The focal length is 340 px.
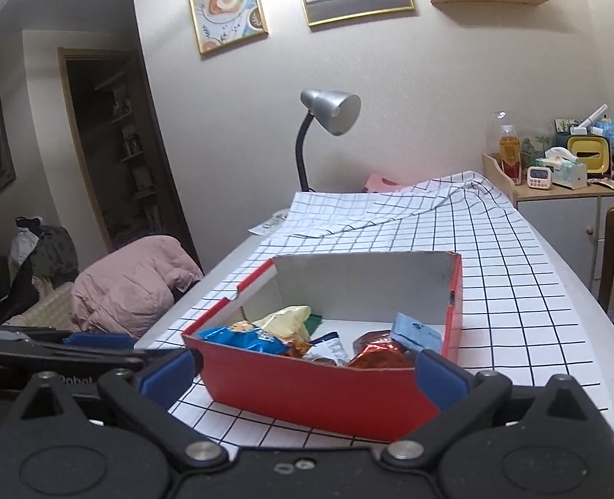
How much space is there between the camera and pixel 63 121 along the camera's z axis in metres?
1.782

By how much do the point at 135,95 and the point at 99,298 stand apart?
2.293m

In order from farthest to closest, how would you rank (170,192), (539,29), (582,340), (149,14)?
(170,192), (149,14), (539,29), (582,340)

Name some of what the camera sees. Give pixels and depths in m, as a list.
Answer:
- light blue sachet (416, 332): 0.380 m

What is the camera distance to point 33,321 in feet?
4.561

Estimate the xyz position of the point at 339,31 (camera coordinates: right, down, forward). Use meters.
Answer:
(0.117, -0.793, 1.061)

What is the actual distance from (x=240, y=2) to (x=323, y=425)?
55.38 inches

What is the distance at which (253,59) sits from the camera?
1.174 meters

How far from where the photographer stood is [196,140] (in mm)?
1363

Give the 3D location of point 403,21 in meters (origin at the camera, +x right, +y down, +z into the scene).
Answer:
(0.338, -0.817, 0.990)

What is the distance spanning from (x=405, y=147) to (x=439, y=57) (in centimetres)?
37.0

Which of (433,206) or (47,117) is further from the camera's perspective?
(47,117)

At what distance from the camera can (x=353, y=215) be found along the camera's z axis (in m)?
1.024

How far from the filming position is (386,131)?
116.9 centimetres

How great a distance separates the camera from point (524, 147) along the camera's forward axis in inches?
37.50

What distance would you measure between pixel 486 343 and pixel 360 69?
41.40 inches

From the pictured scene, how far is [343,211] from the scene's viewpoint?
1.065 metres

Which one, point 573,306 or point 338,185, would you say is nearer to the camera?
point 573,306
